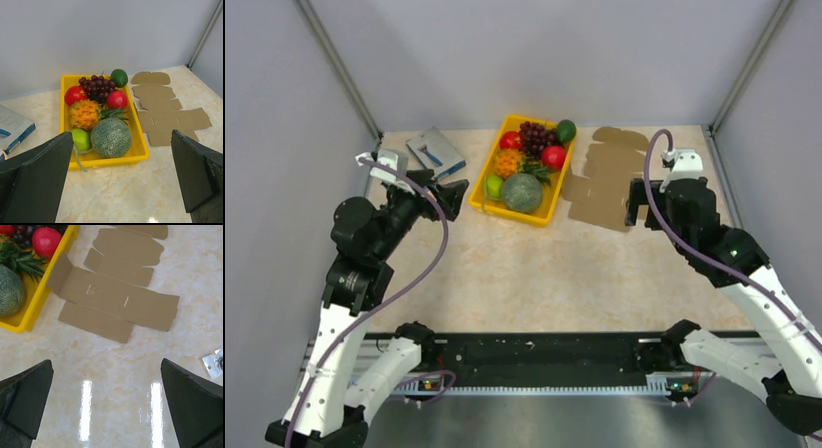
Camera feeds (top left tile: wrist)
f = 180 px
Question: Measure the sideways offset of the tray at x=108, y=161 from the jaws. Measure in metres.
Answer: Left by 0.033 metres

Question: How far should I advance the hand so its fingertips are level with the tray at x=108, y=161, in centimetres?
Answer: 12.7 centimetres

